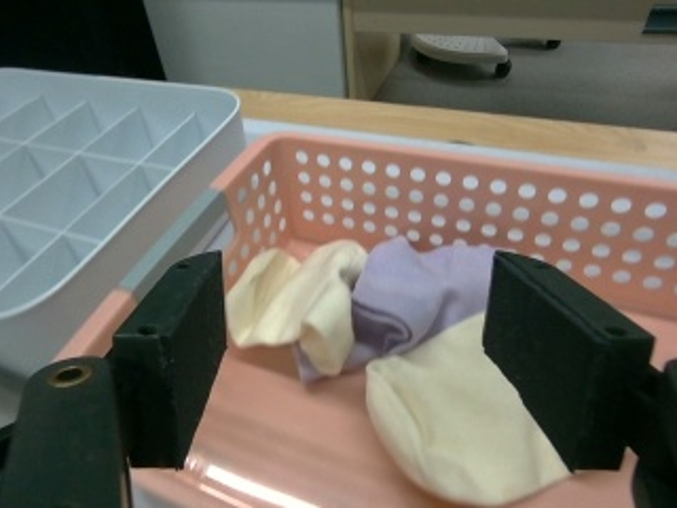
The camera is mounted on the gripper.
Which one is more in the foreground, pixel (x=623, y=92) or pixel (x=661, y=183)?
pixel (x=661, y=183)

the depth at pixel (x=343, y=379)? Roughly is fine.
25 cm

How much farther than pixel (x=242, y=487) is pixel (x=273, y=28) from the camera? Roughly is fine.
122 cm

